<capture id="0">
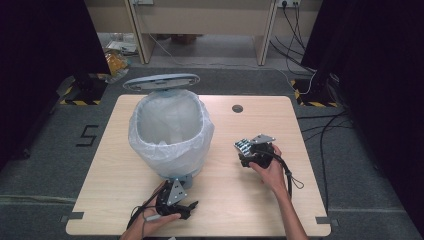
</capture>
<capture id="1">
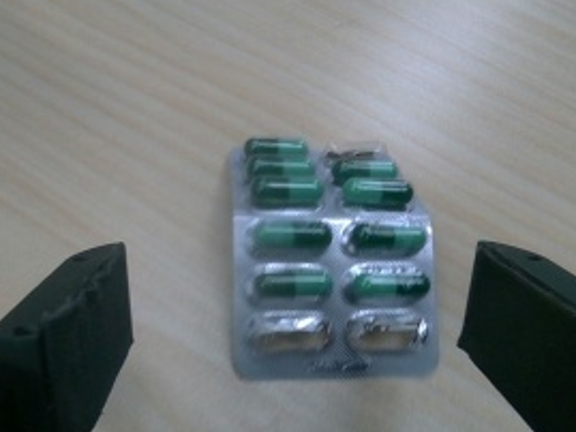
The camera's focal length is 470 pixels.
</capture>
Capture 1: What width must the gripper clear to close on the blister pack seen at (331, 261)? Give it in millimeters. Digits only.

58

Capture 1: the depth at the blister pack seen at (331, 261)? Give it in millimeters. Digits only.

130

